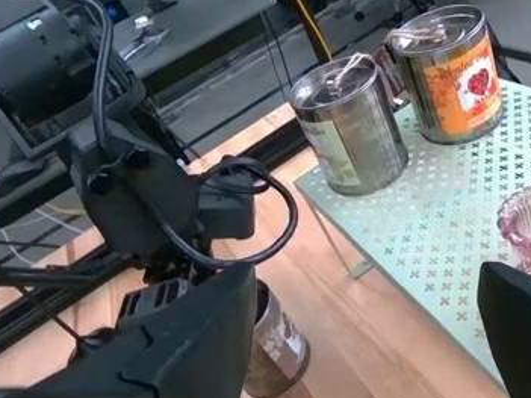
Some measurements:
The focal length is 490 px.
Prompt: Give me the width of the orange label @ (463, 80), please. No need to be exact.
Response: 2 in

